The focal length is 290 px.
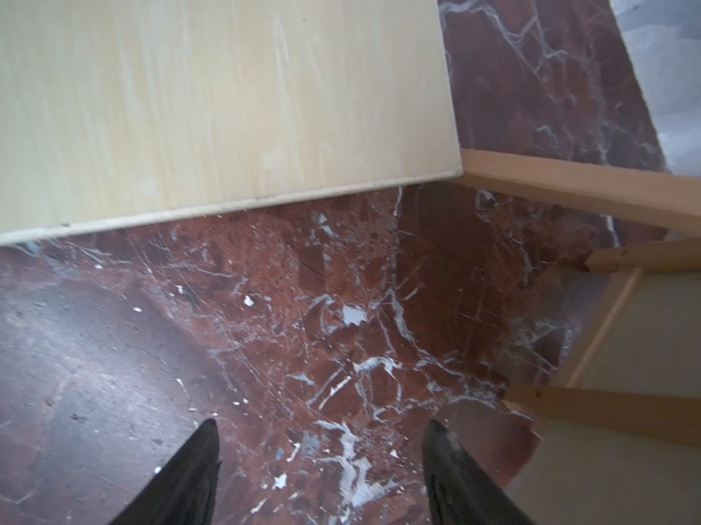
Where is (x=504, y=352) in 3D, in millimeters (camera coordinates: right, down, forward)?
(141, 79, 293)

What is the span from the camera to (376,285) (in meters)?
0.230

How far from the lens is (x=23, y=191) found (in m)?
0.105

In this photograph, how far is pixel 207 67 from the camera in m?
0.130

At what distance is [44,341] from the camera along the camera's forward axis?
0.146 m

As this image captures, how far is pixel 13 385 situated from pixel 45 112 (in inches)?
5.48

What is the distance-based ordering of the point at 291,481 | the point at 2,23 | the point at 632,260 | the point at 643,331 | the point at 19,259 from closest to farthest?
the point at 2,23 < the point at 19,259 < the point at 291,481 < the point at 643,331 < the point at 632,260

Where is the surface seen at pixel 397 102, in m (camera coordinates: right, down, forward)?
(0.025, -0.085, 0.173)

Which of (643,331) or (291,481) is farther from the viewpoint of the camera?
(643,331)

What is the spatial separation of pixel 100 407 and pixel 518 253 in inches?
13.35

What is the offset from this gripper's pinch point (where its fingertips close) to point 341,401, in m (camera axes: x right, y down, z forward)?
(0.002, 0.048, 0.132)

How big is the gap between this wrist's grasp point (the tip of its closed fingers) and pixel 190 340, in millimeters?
125

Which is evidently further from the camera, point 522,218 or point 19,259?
point 522,218

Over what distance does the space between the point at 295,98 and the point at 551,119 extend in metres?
0.257

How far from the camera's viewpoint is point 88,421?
157 millimetres

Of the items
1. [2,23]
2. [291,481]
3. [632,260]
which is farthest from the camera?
[632,260]

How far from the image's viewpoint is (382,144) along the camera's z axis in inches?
6.68

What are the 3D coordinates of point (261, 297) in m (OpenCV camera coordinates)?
(-0.061, 0.022, 0.194)

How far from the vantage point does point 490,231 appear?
273 mm

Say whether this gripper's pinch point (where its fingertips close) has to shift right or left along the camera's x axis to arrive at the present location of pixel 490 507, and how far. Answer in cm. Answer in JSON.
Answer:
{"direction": "right", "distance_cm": 3.9}

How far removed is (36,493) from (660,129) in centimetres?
61.3

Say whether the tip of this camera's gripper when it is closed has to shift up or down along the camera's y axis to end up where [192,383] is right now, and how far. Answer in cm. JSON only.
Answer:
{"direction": "down", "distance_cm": 2.2}

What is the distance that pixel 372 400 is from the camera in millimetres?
237

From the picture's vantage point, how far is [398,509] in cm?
25.7

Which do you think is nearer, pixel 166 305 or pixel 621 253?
pixel 166 305

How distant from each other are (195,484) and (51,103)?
14.4 centimetres

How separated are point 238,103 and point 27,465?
22.1cm
